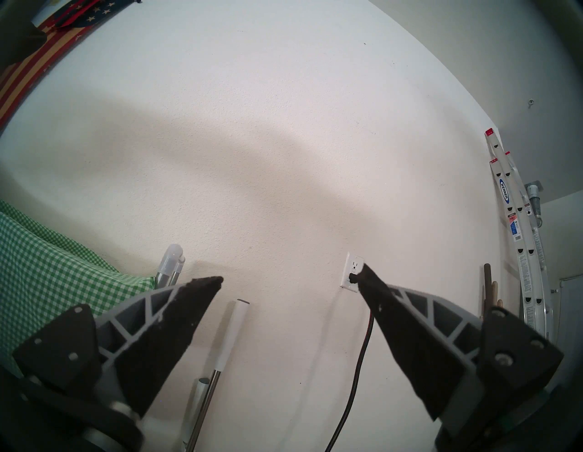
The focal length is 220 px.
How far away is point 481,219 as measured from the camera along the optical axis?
1.129m

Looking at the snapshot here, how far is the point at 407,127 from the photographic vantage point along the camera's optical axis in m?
1.008

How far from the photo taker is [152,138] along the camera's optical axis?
53.2cm

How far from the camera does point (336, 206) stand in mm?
715

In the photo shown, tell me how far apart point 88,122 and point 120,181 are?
0.194 m

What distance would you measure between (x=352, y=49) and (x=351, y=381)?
4.576 ft

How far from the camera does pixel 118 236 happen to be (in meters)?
0.454

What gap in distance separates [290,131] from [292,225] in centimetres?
31.6

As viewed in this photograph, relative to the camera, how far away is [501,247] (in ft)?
3.915

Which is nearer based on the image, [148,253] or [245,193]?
[148,253]

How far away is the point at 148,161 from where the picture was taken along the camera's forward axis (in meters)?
0.517

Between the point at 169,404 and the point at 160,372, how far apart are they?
21.11 inches

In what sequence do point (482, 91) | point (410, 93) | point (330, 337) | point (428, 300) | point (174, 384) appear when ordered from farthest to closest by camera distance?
1. point (482, 91)
2. point (410, 93)
3. point (330, 337)
4. point (174, 384)
5. point (428, 300)

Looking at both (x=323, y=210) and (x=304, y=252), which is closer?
(x=304, y=252)

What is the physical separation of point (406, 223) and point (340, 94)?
0.580m

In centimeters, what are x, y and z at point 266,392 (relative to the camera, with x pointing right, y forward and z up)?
(-5.4, 49.8, -42.2)

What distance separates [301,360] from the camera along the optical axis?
0.553 meters

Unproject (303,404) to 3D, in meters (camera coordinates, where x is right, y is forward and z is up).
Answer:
(0.041, 0.525, -0.484)

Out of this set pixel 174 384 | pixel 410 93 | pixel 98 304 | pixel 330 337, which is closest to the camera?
pixel 98 304

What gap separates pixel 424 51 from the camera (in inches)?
56.78

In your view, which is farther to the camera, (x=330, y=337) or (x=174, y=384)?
(x=330, y=337)

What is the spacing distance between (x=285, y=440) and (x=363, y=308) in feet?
1.399

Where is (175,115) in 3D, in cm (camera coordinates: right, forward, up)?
(-31.0, 57.1, 29.2)
